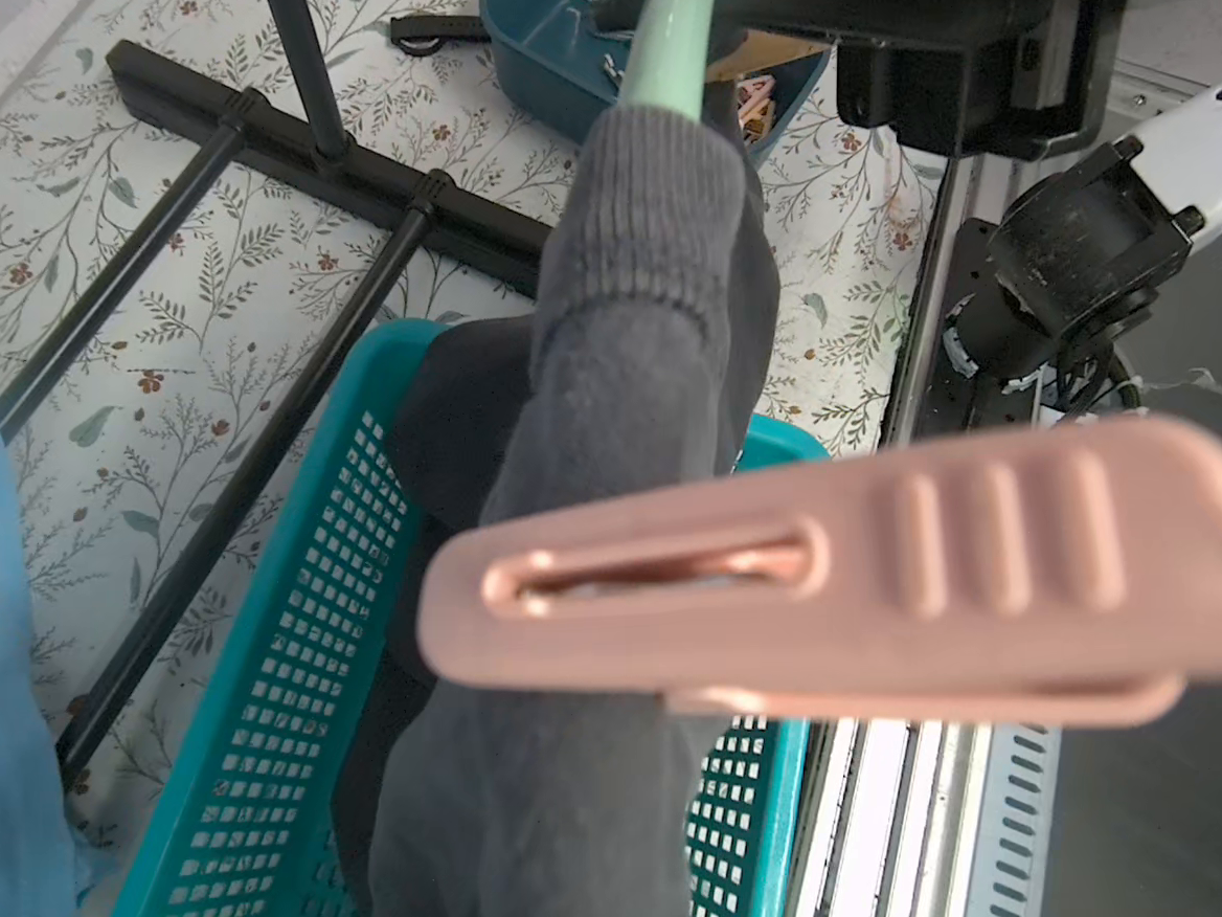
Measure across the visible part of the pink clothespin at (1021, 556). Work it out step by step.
Physical span ≈ 2.2 cm
Edge pixels: (1008, 431), (1040, 723)
Span in pixels = √((1040 − 1008)² + (723 − 431)²) = 294 px
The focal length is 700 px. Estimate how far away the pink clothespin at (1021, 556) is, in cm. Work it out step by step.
Distance = focal length × physical span / span in pixels = 700 × 2.2 / 294 = 5.2 cm
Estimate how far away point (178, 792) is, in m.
0.294
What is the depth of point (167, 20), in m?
0.568
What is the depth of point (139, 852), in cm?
28.6
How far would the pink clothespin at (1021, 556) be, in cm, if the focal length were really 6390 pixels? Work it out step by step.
Distance = focal length × physical span / span in pixels = 6390 × 2.2 / 294 = 47.8 cm
